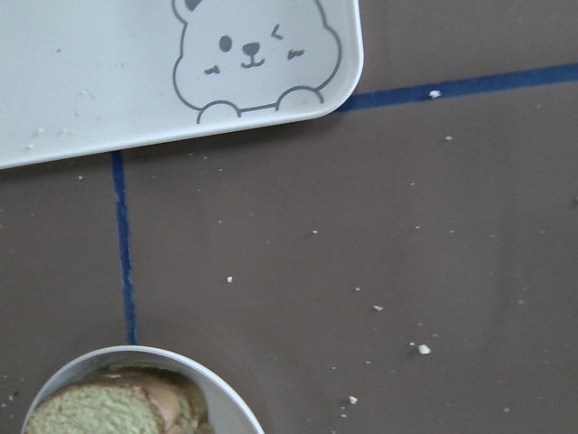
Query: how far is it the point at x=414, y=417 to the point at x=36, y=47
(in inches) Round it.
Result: ~15 inches
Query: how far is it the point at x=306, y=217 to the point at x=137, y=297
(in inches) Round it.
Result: ~6 inches
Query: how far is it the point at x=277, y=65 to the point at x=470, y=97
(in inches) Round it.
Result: ~5 inches
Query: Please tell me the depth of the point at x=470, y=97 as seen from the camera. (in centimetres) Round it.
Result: ~25 centimetres
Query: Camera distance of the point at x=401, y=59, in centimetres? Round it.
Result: ~26 centimetres
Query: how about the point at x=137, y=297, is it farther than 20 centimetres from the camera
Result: yep
